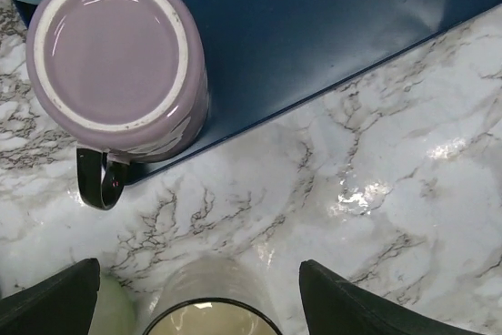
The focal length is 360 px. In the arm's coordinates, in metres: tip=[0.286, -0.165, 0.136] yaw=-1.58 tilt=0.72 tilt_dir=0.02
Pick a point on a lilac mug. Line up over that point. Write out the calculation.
Lilac mug: pixel (116, 65)
Spot straight below the gripper: (208, 222)
Error right in the picture ~ -0.039 m
Error up in the picture ~ 0.088 m
Picture right, in the arm's axes = (cos(yaw), sin(yaw)) = (cos(-1.58), sin(-1.58)) = (-0.009, -1.000)
Picture up, in the arm's axes = (-sin(yaw), cos(yaw)) = (1.000, -0.009)
Move = error right * picture right + error up * picture up = -0.039 * (-0.009, -1.000) + 0.088 * (1.000, -0.009) = (0.088, 0.038) m
Target = tip + move = (0.286, -0.165) + (0.088, 0.038) = (0.374, -0.127) m
Distance to move = sqrt(0.088**2 + 0.038**2) = 0.096 m
Lined up already (within 0.02 m)? 0.096 >= 0.02, so no
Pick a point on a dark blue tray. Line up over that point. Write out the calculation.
Dark blue tray: pixel (276, 53)
Spot straight below the gripper: (208, 222)
Error right in the picture ~ 0.047 m
Error up in the picture ~ 0.117 m
Picture right, in the arm's axes = (cos(yaw), sin(yaw)) = (cos(-1.58), sin(-1.58)) = (-0.009, -1.000)
Picture up, in the arm's axes = (-sin(yaw), cos(yaw)) = (1.000, -0.009)
Move = error right * picture right + error up * picture up = 0.047 * (-0.009, -1.000) + 0.117 * (1.000, -0.009) = (0.117, -0.048) m
Target = tip + move = (0.286, -0.165) + (0.117, -0.048) = (0.403, -0.213) m
Distance to move = sqrt(0.117**2 + (-0.048)**2) = 0.126 m
Lined up already (within 0.02 m)? 0.126 >= 0.02, so no
